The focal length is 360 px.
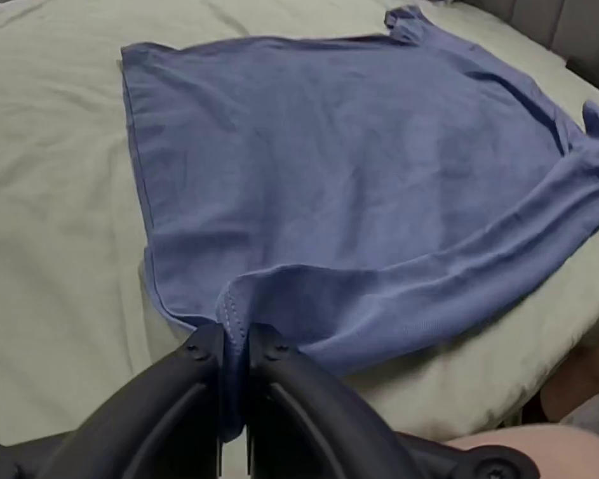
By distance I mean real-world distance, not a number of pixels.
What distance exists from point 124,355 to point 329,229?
0.479 ft

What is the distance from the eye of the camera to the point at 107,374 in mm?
154

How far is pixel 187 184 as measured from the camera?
0.802ft

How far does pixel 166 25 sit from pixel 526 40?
0.927 m

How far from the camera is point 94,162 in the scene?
248mm

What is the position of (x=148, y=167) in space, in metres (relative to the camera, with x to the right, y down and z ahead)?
(-0.114, -0.053, 0.252)

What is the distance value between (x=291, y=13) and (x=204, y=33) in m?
0.214

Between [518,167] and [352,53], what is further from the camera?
[352,53]

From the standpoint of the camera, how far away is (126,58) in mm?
360

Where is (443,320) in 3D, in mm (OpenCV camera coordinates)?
(78, 45, 187)

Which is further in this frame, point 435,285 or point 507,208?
point 507,208

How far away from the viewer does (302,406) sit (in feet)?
0.255

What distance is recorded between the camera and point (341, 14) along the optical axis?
2.036 ft

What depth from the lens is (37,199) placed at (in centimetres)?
21.3

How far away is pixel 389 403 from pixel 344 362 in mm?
37

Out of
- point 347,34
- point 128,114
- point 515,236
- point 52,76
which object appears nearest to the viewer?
point 515,236

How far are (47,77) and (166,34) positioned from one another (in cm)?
20.0

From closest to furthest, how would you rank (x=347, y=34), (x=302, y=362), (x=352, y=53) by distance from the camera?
1. (x=302, y=362)
2. (x=352, y=53)
3. (x=347, y=34)

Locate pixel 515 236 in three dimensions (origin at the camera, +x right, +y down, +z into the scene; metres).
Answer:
(0.168, 0.005, 0.253)

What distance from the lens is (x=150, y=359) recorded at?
0.541ft

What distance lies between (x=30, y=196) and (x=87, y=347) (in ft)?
0.445

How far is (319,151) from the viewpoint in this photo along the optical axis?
0.952 feet

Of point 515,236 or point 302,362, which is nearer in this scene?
point 302,362
